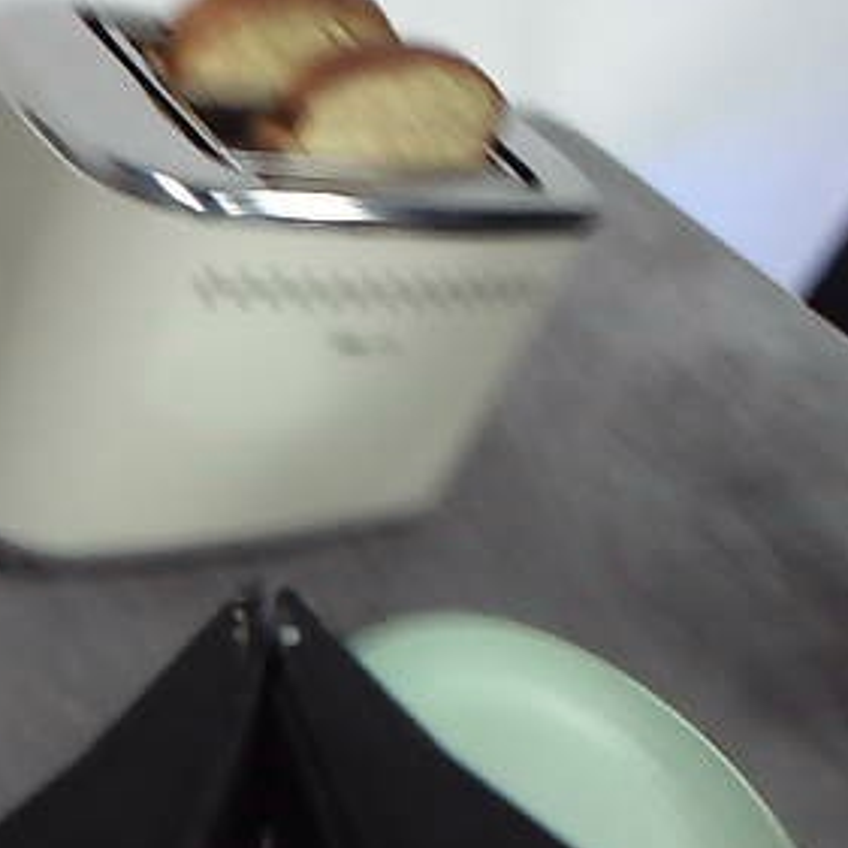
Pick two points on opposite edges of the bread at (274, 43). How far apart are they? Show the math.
Actual size ≈ 7.8 cm
Edges: (170, 43), (390, 43)
Size in the image = 390 - 170 = 220 px
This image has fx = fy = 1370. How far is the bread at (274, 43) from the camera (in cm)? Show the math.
Depth = focal length * actual size / size in the image = 1370 * 7.8 / 220 = 48.6 cm
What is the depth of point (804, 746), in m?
0.613
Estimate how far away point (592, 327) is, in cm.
89.9
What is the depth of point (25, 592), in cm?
51.1
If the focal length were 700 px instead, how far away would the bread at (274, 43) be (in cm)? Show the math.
Depth = focal length * actual size / size in the image = 700 * 7.8 / 220 = 24.8 cm
